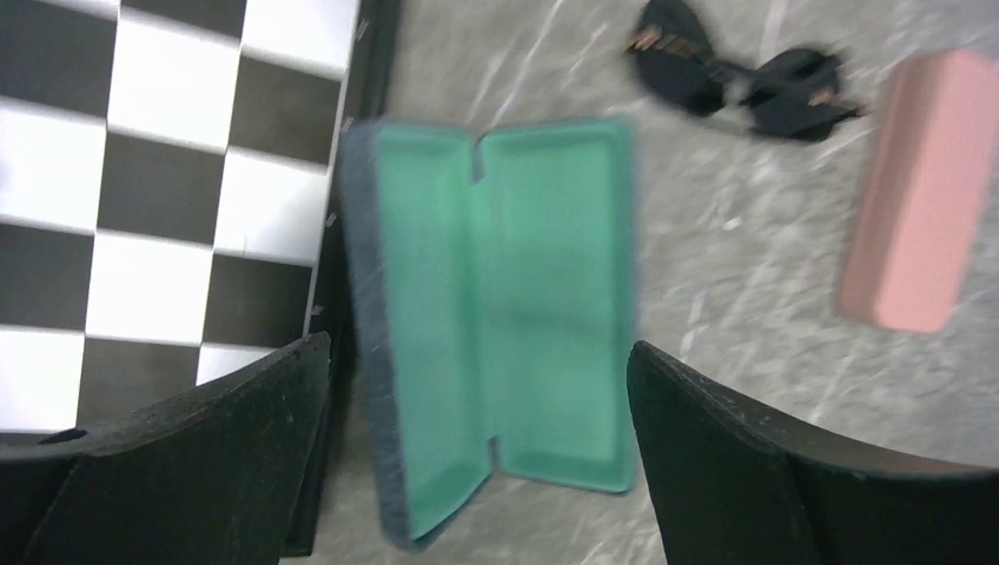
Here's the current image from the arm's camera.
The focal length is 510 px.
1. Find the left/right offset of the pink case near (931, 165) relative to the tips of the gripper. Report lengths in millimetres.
252 to the right
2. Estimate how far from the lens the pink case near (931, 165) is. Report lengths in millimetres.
288
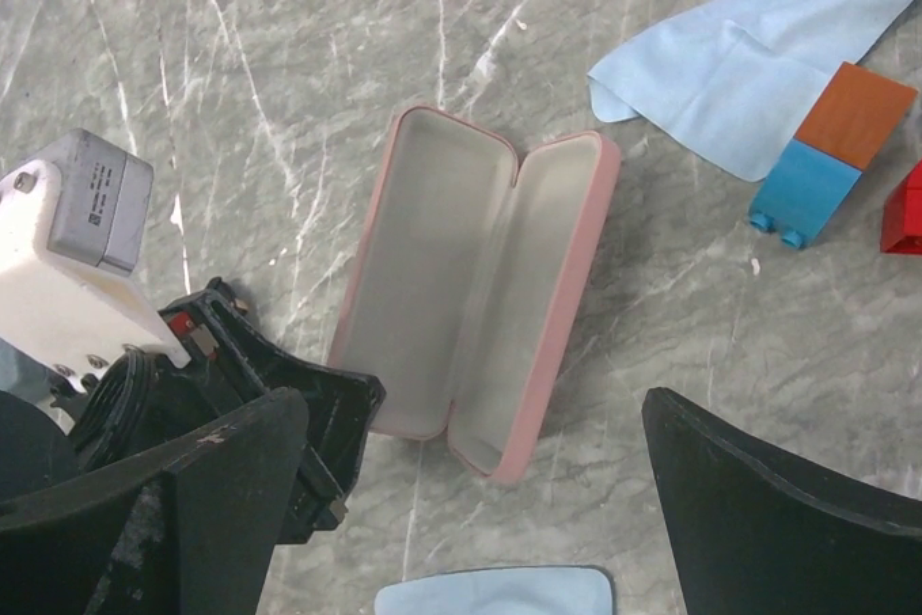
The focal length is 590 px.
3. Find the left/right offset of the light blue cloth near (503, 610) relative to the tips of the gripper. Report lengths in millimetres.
12 to the right
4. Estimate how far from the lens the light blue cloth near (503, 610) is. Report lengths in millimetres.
302
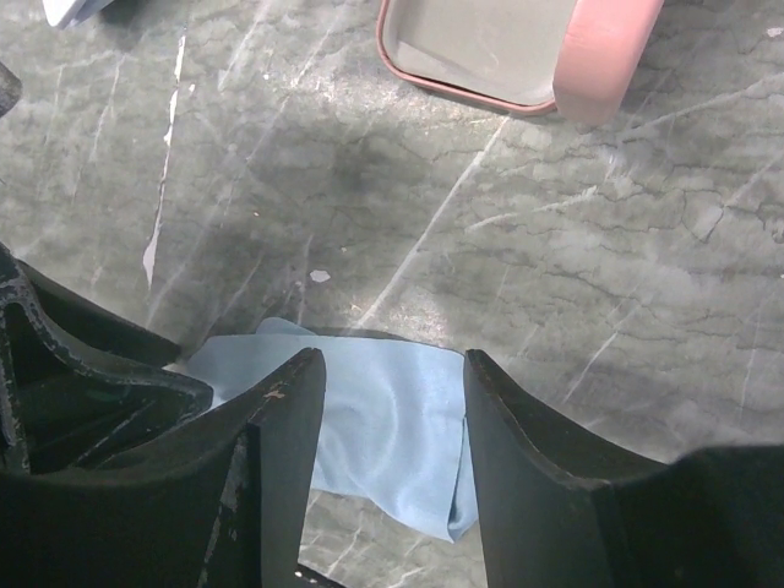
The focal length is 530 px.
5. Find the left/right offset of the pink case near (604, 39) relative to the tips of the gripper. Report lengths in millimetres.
42 to the right
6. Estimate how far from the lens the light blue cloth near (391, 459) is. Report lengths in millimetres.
214
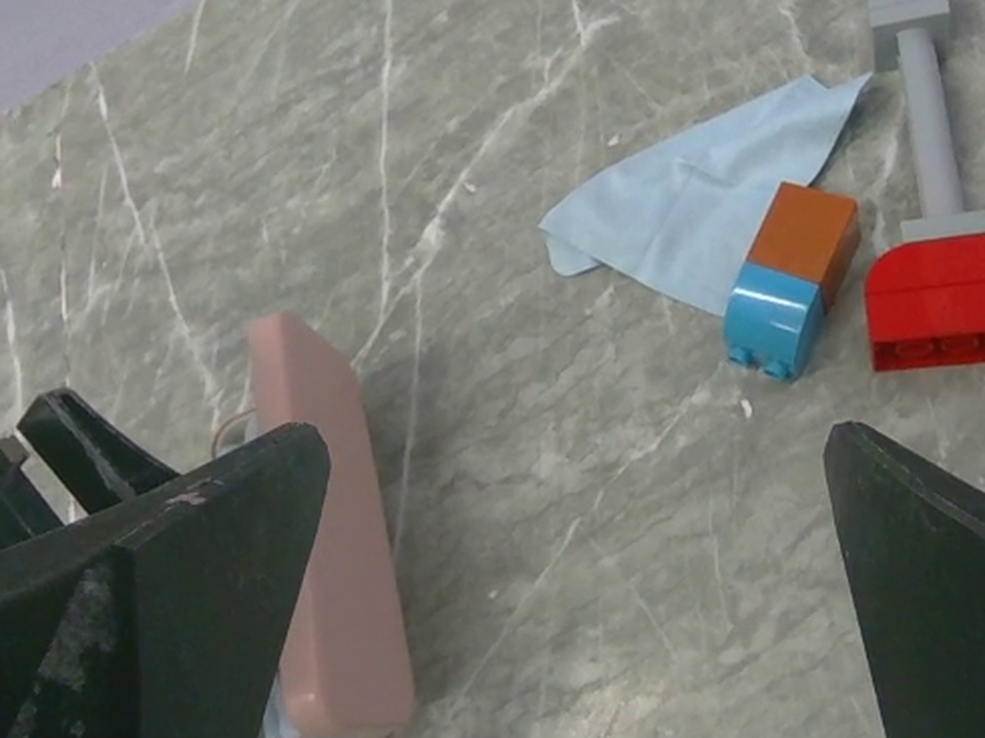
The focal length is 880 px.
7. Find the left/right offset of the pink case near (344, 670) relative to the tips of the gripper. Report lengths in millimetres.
82 to the left
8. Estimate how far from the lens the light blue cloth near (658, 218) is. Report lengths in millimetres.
397
